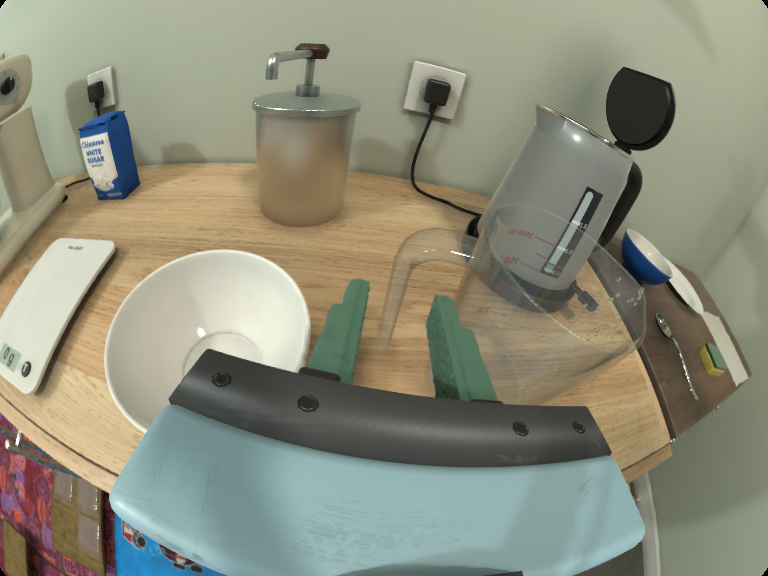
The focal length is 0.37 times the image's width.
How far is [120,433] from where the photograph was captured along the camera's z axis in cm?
13.8

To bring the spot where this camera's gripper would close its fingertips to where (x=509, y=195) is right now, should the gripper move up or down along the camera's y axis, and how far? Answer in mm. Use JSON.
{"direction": "up", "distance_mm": 112}

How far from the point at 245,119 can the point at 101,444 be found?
0.492 meters

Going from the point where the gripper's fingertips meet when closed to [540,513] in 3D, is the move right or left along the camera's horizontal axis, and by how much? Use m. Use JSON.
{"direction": "right", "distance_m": 0.022}

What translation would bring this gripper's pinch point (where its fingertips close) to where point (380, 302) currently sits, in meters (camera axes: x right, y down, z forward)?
(-0.011, 0.006, 0.133)

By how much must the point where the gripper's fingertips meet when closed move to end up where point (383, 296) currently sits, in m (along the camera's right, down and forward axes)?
(-0.008, 0.000, 0.139)

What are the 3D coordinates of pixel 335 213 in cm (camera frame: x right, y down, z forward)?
(-6.3, -9.7, 36.1)

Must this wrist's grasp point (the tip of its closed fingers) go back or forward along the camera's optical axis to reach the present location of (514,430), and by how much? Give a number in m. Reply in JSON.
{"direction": "back", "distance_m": 0.094}

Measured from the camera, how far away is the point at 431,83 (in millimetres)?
339

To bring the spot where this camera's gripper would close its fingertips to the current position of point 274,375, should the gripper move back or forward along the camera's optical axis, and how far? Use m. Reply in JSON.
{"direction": "back", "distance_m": 0.092}

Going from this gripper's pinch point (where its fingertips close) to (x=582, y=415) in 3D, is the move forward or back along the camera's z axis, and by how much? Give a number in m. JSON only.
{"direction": "back", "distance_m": 0.089}

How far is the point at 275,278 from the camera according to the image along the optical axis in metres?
0.204

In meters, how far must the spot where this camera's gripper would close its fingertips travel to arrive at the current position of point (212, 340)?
0.168

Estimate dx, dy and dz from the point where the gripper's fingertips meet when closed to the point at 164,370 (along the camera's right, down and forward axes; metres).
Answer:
(-0.178, 0.056, 0.018)

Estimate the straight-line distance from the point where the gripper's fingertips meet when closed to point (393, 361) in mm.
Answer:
106

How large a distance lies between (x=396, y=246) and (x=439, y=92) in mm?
246

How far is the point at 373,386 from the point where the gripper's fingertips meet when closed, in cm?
10.2

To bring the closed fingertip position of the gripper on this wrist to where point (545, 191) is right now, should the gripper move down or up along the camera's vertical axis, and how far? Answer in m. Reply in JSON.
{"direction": "up", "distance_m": 0.106}

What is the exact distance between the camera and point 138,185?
14.03 inches

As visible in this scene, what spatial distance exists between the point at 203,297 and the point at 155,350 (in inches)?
2.44
